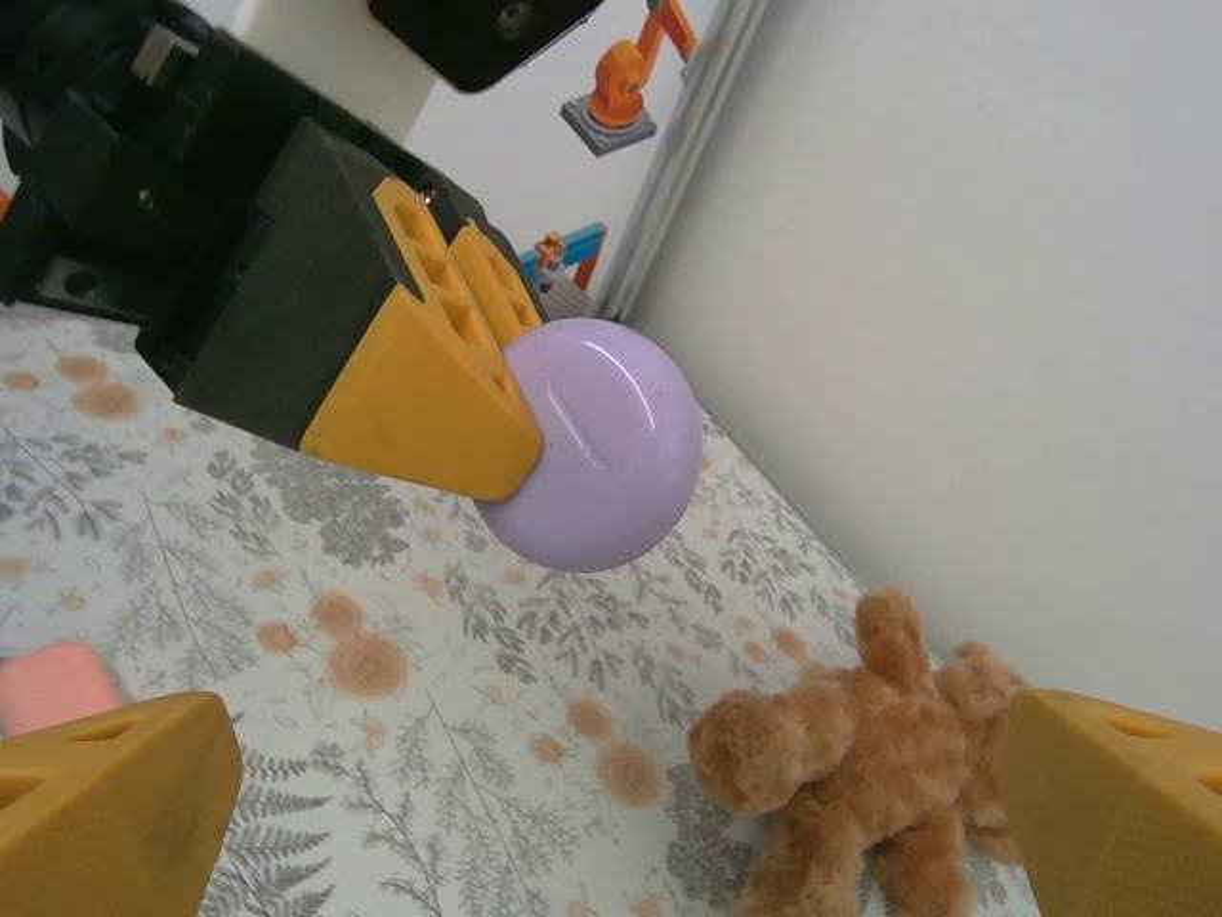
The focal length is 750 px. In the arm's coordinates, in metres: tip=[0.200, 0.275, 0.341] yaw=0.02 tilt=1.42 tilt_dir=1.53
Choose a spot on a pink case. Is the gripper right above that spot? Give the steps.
Pink case: at (52, 684)
Spot straight below the gripper: below the picture
Error right in the picture ~ -0.179 m
Error up in the picture ~ 0.175 m
Picture right, in the arm's axes = (cos(yaw), sin(yaw)) = (cos(0.02), sin(0.02)) = (1.000, 0.020)
Picture up, in the arm's axes = (-sin(yaw), cos(yaw)) = (-0.020, 1.000)
Move = error right * picture right + error up * picture up = -0.179 * (1.000, 0.020) + 0.175 * (-0.020, 1.000) = (-0.182, 0.171) m
Target = tip + move = (0.200, 0.275) + (-0.182, 0.171) = (0.018, 0.446) m
Distance to move = sqrt((-0.182)**2 + 0.171**2) = 0.250 m
Lined up (within 0.02 m)? 0.250 >= 0.02, so no
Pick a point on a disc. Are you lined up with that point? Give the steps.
Disc: at (594, 449)
Spot straight below the gripper: below the picture
Error right in the picture ~ -0.004 m
Error up in the picture ~ 0.059 m
Picture right, in the arm's axes = (cos(yaw), sin(yaw)) = (cos(0.02), sin(0.02)) = (1.000, 0.020)
Picture up, in the arm's axes = (-sin(yaw), cos(yaw)) = (-0.020, 1.000)
Move = error right * picture right + error up * picture up = -0.004 * (1.000, 0.020) + 0.059 * (-0.020, 1.000) = (-0.005, 0.059) m
Target = tip + move = (0.200, 0.275) + (-0.005, 0.059) = (0.195, 0.334) m
Distance to move = sqrt((-0.005)**2 + 0.059**2) = 0.059 m
Lined up (within 0.02 m)? 0.059 >= 0.02, so no
